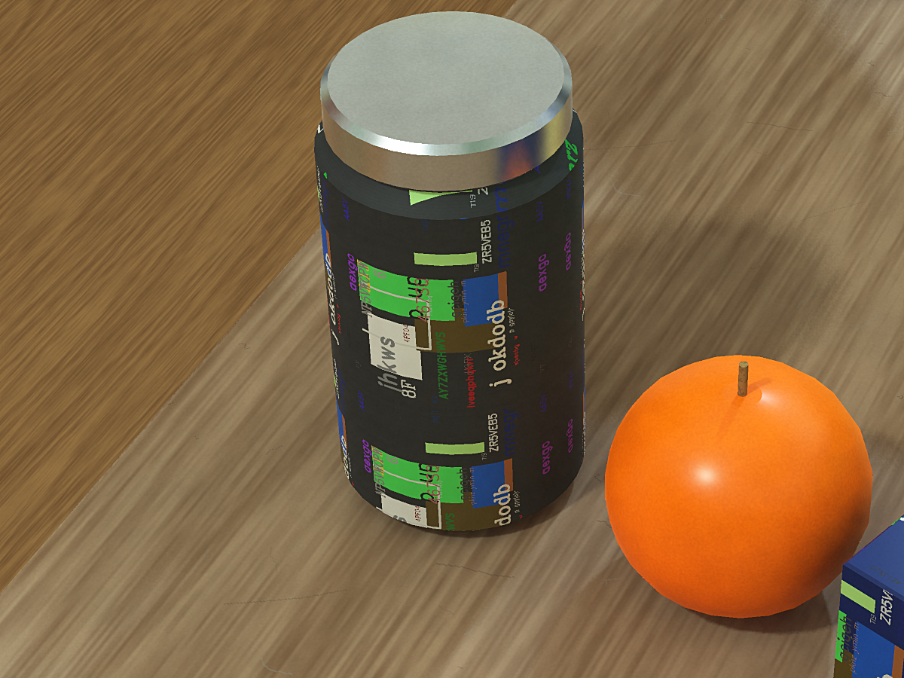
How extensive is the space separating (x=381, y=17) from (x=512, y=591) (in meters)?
1.923

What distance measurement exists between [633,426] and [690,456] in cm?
2.3

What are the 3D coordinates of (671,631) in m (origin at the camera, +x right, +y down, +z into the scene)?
(0.060, 0.080, 0.696)

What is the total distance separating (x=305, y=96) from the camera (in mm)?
2487

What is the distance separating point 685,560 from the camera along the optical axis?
665 mm

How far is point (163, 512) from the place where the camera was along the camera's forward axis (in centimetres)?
74.0

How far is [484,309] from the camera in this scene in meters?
0.671

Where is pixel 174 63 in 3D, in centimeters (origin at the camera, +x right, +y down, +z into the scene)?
(-27.6, -27.3, 253.9)

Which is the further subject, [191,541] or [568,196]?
[191,541]

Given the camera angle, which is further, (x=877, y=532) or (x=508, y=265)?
(x=877, y=532)

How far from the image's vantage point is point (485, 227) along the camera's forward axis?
2.145ft

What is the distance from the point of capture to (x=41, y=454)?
2101 mm

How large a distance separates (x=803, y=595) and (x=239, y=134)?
71.28 inches

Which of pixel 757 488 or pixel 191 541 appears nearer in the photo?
pixel 757 488

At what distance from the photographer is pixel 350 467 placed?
2.401 ft

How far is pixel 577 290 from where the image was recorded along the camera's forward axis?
69.5 centimetres
